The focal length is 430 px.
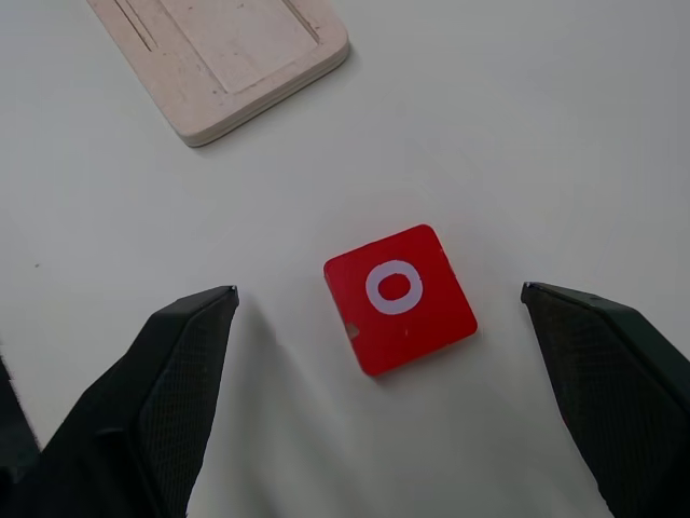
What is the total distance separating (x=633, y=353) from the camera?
0.065 meters

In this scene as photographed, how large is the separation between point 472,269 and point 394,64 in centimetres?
7.5

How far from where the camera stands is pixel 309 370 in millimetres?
112

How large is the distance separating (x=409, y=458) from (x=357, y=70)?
0.120 metres

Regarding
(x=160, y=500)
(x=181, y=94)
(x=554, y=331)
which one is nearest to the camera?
(x=160, y=500)

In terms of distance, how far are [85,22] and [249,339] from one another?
12.7 cm

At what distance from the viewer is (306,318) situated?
0.116 metres

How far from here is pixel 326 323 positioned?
11.6 cm

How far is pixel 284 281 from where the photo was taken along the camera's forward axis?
4.72 inches

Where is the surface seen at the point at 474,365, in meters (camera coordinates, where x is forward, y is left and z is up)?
(0.111, -0.035, -0.028)

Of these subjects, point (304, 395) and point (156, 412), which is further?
point (304, 395)

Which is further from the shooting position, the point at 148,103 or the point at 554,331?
the point at 148,103

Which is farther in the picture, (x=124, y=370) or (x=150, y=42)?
(x=150, y=42)

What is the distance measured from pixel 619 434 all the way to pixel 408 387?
0.051 m

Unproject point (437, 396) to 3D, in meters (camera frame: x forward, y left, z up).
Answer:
(0.109, -0.025, -0.036)

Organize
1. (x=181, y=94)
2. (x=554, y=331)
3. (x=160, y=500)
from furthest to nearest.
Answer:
(x=181, y=94) → (x=554, y=331) → (x=160, y=500)

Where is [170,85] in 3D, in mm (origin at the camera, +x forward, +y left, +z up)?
(132, 53, 54)

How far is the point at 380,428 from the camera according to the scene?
4.28 inches

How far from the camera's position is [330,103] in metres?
0.140

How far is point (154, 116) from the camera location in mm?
140

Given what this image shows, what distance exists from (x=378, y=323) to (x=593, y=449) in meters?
0.049

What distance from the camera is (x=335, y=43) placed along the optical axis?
13.7 centimetres

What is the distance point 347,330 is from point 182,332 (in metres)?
0.043
